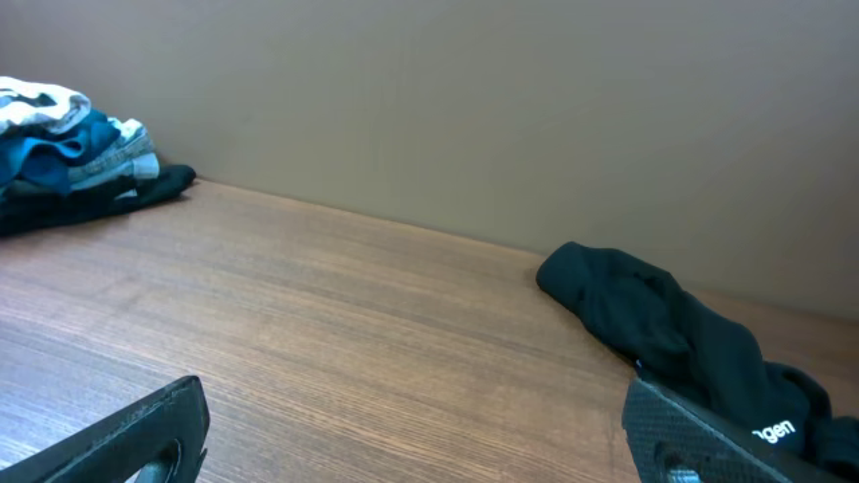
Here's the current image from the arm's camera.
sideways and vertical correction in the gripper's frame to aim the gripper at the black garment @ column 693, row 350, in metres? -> 0.228m to the right, 0.168m down
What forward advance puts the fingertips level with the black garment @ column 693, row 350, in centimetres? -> 22.7cm
